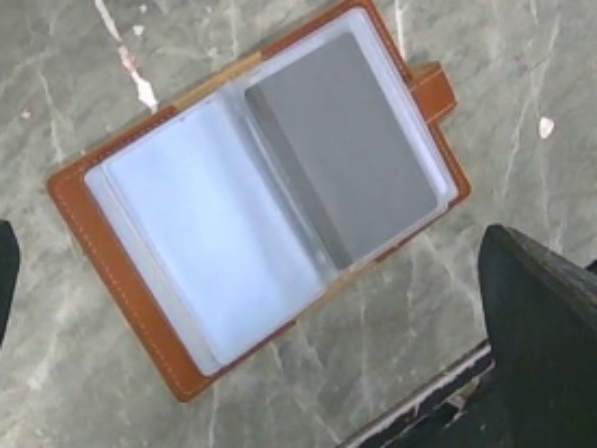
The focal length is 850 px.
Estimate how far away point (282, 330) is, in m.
0.35
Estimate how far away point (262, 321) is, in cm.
33.8
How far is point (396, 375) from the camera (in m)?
0.37
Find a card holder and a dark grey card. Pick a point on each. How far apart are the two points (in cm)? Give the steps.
Card holder: pixel (226, 215), depth ≈ 33.3 cm
Dark grey card: pixel (355, 178), depth ≈ 35.2 cm
Difference across the image ≈ 5.4 cm
Depth difference = 35.2 - 33.3 = 1.9 cm
Straight-line distance = √(difference across the image² + depth difference²) = √(5.4² + 1.9²) = 5.7 cm
